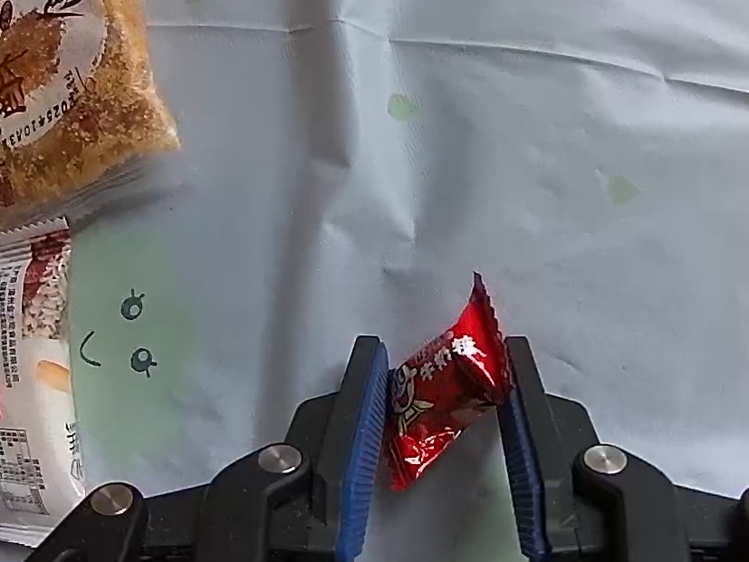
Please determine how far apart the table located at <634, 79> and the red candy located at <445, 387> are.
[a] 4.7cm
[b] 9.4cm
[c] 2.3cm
[b] 9.4cm
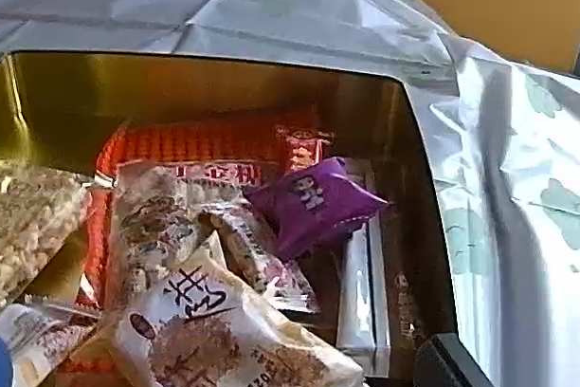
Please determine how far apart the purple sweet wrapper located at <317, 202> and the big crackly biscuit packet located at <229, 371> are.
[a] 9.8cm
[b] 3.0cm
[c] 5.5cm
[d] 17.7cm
[a] 9.8cm
